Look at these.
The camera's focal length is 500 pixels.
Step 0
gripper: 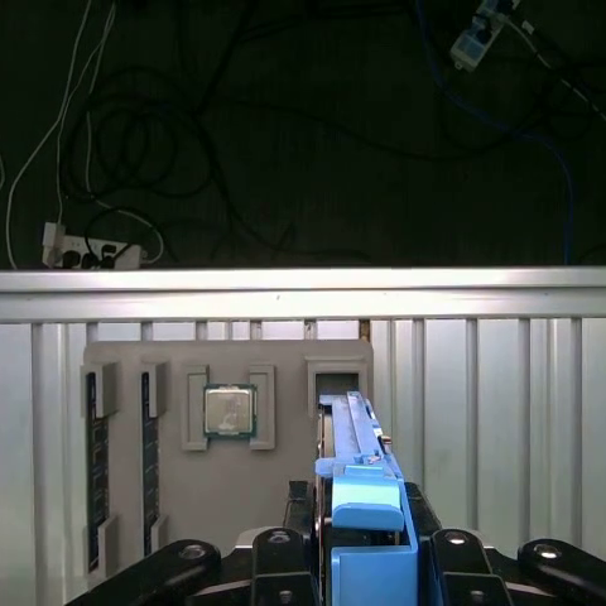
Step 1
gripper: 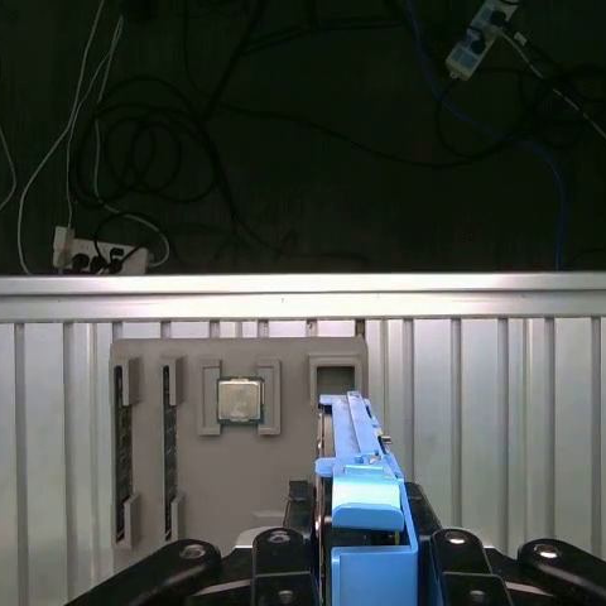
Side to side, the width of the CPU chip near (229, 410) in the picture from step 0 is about 36 mm.
